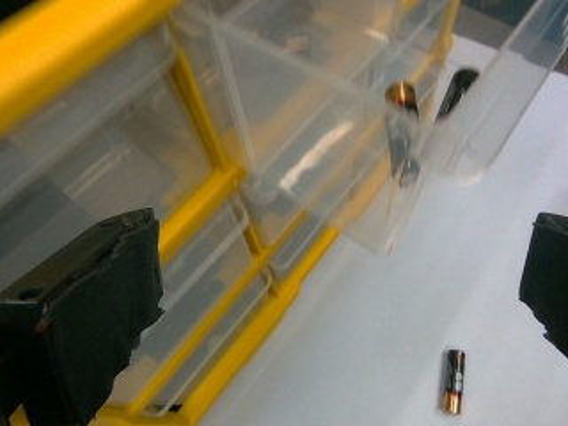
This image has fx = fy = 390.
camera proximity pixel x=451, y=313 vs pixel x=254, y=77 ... pixel x=254, y=77
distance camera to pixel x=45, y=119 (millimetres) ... 95
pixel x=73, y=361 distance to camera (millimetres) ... 64
